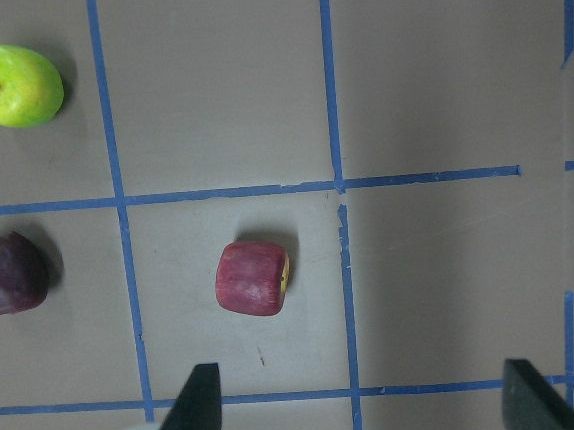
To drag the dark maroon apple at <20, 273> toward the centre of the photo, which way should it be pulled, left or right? Right
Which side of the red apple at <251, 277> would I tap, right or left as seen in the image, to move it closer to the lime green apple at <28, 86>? Right
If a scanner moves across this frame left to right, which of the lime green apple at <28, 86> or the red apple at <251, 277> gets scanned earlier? The lime green apple
